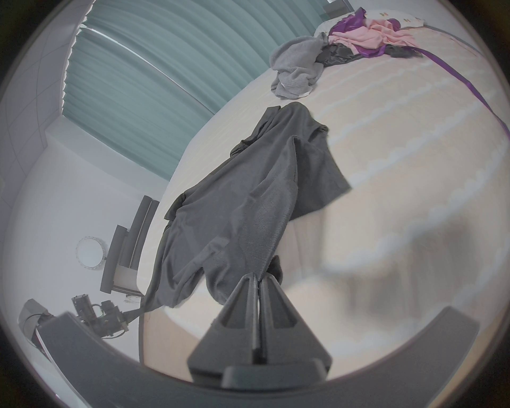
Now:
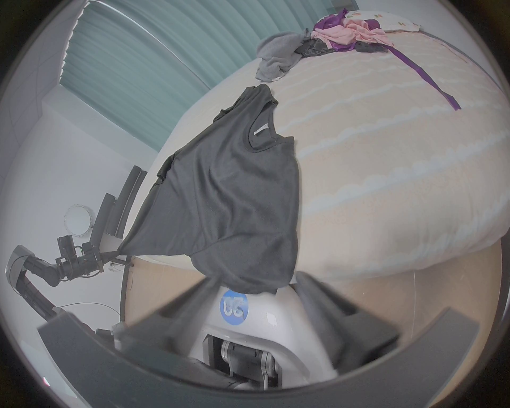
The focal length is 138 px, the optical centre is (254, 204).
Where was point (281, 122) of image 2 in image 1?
[352, 165]
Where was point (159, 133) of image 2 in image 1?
[168, 162]
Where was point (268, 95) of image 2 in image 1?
[309, 118]
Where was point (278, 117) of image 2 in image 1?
[341, 154]
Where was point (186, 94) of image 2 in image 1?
[190, 121]
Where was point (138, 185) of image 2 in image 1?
[151, 215]
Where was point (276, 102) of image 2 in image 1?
[327, 128]
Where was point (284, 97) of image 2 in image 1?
[335, 121]
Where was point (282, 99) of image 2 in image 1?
[335, 124]
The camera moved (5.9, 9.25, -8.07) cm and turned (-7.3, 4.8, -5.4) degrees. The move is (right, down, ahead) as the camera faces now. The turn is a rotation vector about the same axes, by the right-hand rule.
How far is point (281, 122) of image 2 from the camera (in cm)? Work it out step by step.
Same point in image 1: (352, 165)
Lens distortion: too large to triangulate
Estimated depth: about 22.0 cm
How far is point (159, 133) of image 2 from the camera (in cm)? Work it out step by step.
Same point in image 1: (168, 162)
Lens distortion: too large to triangulate
Estimated depth: about 184.6 cm
